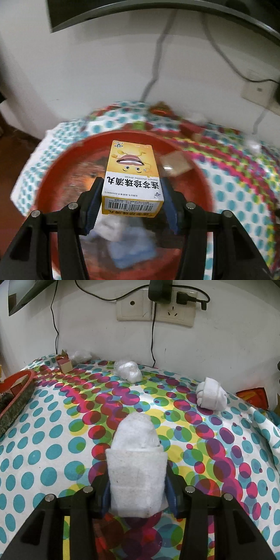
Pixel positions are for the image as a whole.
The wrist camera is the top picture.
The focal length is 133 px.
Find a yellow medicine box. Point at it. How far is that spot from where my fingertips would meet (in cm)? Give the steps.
Where the fingertips would meet: at (132, 181), depth ≈ 13.1 cm
Yellow medicine box: at (132, 177), depth ≈ 11.4 cm
Ahead = object depth - fingertip depth = 11.4 - 13.1 = -1.7 cm
Right of the fingertips ≈ 0.1 cm
Down from the fingertips ≈ -0.8 cm
Total distance = √(ahead² + right² + down²) = √((-1.7)² + 0.1² + (-0.8)²) = 1.9 cm
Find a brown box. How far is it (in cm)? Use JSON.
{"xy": [176, 165], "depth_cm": 22.1}
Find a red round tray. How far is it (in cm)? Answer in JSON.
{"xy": [55, 163], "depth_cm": 25.2}
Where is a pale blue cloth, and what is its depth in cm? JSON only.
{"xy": [132, 248], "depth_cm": 14.7}
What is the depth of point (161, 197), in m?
0.098
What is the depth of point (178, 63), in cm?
27.4
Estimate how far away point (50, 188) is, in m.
0.238
